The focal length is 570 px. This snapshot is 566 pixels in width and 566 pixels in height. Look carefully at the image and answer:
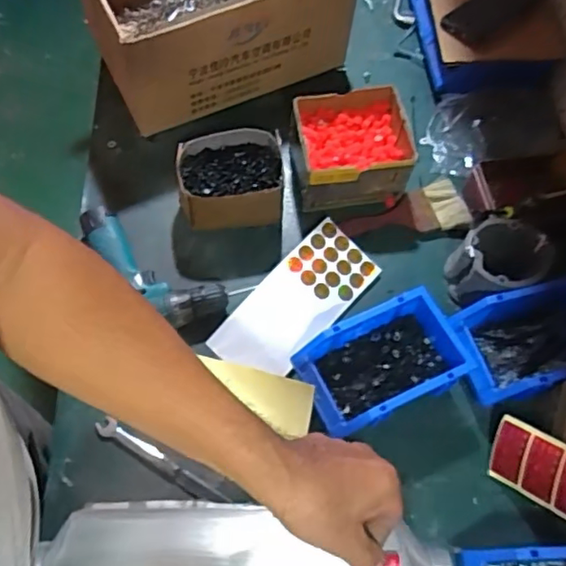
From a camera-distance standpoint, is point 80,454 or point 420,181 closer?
point 80,454

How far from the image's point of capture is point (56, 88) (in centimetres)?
196.5

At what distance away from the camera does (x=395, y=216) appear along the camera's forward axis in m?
0.85

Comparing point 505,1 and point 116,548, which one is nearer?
point 116,548

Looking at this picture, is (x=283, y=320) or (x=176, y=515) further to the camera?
(x=283, y=320)

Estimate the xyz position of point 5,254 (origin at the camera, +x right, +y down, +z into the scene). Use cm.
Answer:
(-16.5, -1.7, 32.3)

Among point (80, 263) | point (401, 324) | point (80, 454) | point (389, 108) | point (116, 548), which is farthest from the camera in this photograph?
point (389, 108)

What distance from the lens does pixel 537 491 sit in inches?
26.49

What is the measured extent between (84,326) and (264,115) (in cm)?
67.2

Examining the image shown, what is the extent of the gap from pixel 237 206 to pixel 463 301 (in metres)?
0.32

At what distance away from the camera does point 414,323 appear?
0.75 meters

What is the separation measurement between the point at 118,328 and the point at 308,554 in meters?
0.25

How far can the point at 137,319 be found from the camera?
14.52 inches

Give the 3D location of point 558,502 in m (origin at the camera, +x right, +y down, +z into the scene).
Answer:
(0.289, 0.232, 0.655)

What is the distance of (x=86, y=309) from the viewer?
0.35 metres

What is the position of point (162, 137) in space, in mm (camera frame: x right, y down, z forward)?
(-199, -238, 907)

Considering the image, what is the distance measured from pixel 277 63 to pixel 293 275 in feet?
1.17

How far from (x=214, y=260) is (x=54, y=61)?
150.9cm

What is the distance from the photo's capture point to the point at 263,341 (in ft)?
2.44

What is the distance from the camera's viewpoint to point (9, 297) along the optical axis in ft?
1.08

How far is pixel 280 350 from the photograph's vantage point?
74.0cm

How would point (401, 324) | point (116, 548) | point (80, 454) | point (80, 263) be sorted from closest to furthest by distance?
point (80, 263), point (116, 548), point (80, 454), point (401, 324)

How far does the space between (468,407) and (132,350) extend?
0.52m
